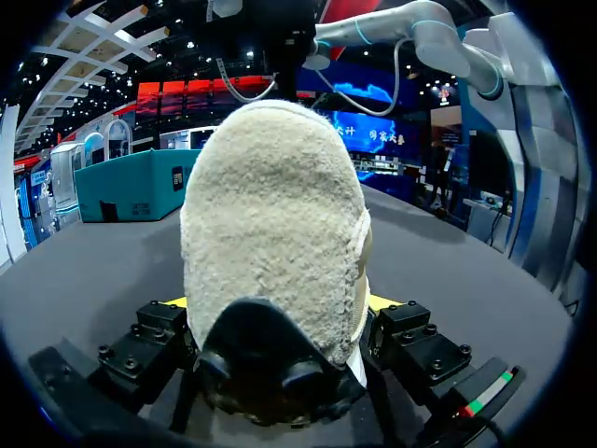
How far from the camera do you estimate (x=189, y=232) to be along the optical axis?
0.061m

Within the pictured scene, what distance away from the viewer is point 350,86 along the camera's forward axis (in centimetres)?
225.9

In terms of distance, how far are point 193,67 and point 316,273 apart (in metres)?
5.780

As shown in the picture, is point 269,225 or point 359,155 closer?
point 269,225

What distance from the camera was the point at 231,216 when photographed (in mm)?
61

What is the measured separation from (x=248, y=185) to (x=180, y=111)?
571.3 centimetres

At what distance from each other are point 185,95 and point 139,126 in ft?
5.250

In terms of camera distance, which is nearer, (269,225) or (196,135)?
(269,225)

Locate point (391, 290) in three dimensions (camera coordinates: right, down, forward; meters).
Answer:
(0.090, 0.061, 0.156)

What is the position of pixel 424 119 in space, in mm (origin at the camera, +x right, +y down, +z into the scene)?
(2502, -1974, 2719)

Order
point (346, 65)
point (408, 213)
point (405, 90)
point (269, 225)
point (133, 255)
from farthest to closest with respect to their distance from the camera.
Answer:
point (405, 90) → point (346, 65) → point (408, 213) → point (133, 255) → point (269, 225)

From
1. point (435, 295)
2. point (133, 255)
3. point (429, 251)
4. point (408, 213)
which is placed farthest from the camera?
point (408, 213)

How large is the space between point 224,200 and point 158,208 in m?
0.359

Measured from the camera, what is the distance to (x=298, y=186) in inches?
2.48

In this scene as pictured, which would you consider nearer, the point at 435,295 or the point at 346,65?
the point at 435,295

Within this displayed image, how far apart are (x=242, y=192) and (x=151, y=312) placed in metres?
0.063

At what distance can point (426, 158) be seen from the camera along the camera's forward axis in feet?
9.223

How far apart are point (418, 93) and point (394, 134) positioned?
1.424 m

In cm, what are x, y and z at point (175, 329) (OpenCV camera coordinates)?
(-4.5, 4.1, 5.8)

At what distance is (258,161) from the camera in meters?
0.061

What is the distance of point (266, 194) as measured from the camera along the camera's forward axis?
0.063 meters

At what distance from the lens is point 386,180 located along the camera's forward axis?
265.4 centimetres

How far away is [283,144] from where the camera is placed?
6.1 cm
